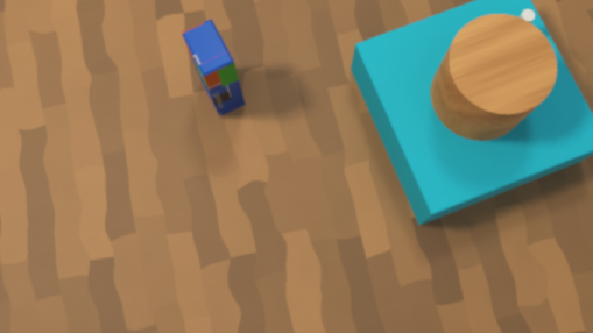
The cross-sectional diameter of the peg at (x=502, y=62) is 1.5 inches.
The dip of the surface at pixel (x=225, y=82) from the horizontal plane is 90°.
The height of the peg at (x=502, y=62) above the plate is 1.5 inches.
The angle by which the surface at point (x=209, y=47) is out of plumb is 90°.
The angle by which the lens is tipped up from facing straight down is 13°.
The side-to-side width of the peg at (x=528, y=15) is 0.2 inches.
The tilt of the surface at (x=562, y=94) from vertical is 90°.
